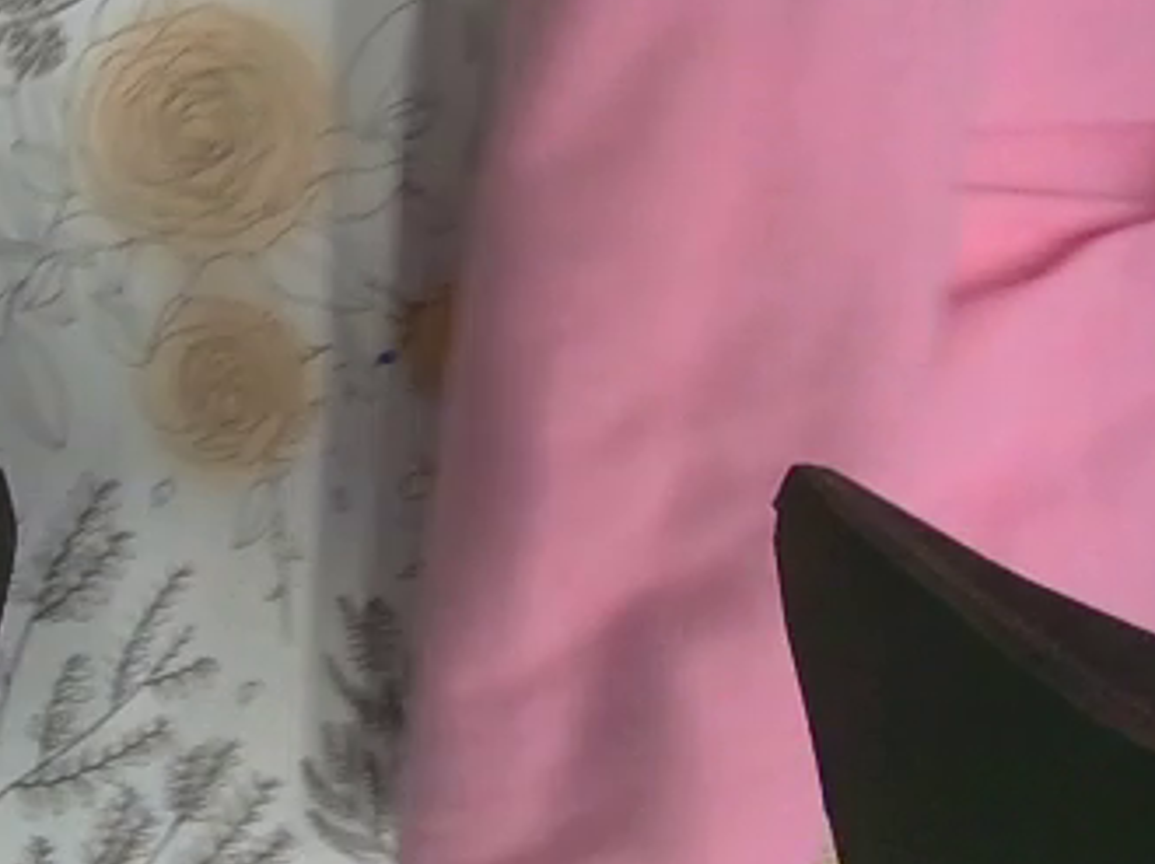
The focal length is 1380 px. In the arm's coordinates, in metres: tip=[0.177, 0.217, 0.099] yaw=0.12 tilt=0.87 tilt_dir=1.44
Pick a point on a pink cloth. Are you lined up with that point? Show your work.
Pink cloth: pixel (1013, 106)
Where the gripper would land, going straight down: (255, 417)
Gap right in the picture ≈ 0.140 m
Gap up in the picture ≈ 0.056 m
Picture right, in the arm's axes = (cos(yaw), sin(yaw)) = (cos(0.12), sin(0.12)) = (0.993, 0.120)
Picture up, in the arm's axes = (-sin(yaw), cos(yaw)) = (-0.120, 0.993)
Move = gap right * picture right + gap up * picture up = 0.140 * (0.993, 0.120) + 0.056 * (-0.120, 0.993) = (0.132, 0.072) m
Goal = tip + move = (0.177, 0.217) + (0.132, 0.072) = (0.309, 0.289) m
Distance to move = sqrt(0.132^2 + 0.072^2) = 0.150 m
Lined up (within 0.02 m)? 0.150 >= 0.02, so no
